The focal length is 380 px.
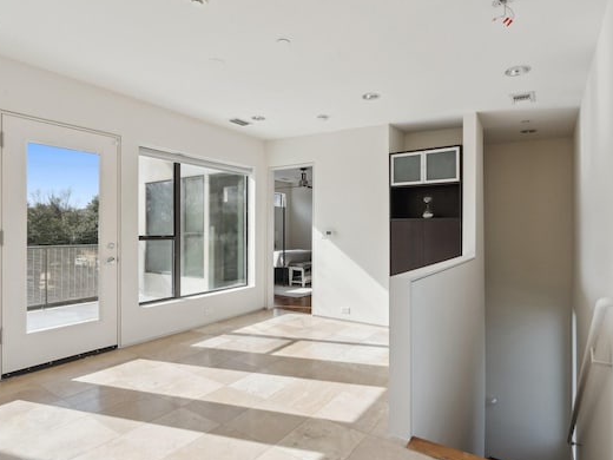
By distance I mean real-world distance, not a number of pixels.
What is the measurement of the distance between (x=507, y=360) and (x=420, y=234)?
246cm

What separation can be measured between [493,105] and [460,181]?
905mm

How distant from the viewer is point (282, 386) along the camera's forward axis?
3106mm

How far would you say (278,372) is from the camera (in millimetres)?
3404

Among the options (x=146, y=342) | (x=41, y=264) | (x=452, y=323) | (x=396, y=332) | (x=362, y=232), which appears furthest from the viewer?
(x=362, y=232)

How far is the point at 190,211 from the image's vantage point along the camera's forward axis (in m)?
5.12

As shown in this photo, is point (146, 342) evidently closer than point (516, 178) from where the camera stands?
Yes

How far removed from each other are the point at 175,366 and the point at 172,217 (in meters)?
1.97

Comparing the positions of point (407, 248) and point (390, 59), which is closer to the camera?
point (390, 59)

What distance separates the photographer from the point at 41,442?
2326 millimetres

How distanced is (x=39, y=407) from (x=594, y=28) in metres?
4.69

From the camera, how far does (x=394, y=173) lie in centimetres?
496

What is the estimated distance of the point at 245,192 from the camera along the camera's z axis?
5.98 meters

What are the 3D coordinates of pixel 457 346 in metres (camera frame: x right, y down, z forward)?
(1.26, 0.97, 3.13)

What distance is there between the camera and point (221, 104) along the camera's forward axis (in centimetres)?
432

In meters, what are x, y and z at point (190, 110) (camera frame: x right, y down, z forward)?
(-1.36, -1.41, 4.55)

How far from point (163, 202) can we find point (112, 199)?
77cm

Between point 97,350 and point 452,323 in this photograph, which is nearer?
point 452,323

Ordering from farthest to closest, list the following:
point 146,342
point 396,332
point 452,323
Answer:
1. point 146,342
2. point 452,323
3. point 396,332

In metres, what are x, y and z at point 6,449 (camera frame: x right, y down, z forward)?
(-1.71, 1.25, 2.26)

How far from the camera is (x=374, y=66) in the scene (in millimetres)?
3284

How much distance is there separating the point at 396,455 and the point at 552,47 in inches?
122

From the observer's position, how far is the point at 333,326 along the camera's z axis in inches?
198
